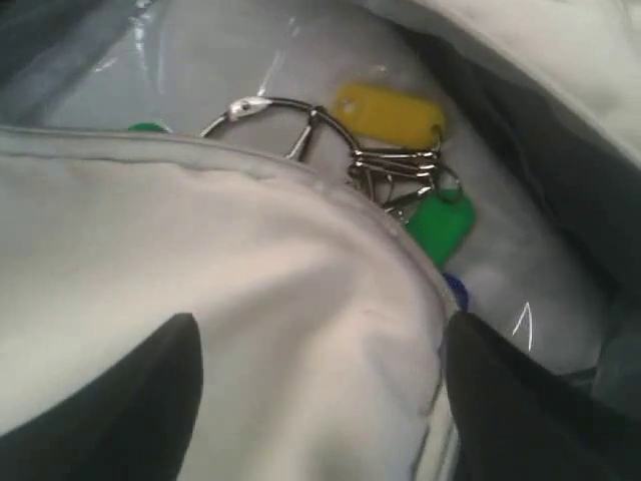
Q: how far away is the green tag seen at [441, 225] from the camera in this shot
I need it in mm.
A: 203 millimeters
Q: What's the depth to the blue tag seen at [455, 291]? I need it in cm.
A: 19.9 centimeters
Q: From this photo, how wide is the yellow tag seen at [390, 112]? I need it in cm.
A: 2.2 centimeters
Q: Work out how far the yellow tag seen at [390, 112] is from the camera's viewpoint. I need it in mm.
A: 202 millimeters
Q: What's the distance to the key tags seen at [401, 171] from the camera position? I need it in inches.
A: 8.0 inches
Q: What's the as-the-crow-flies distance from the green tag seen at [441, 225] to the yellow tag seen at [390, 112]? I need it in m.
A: 0.051 meters
